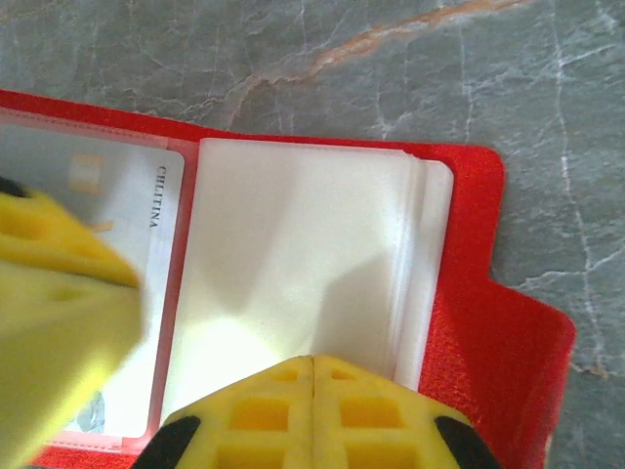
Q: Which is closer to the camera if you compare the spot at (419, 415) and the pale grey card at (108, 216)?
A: the spot at (419, 415)
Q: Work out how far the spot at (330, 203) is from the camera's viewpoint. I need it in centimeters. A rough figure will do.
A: 9 centimeters
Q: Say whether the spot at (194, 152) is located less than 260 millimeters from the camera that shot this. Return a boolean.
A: true
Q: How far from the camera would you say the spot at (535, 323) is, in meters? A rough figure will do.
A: 0.08 meters
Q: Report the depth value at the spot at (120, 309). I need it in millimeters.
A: 75 millimeters
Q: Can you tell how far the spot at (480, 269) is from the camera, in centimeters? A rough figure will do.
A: 8 centimeters
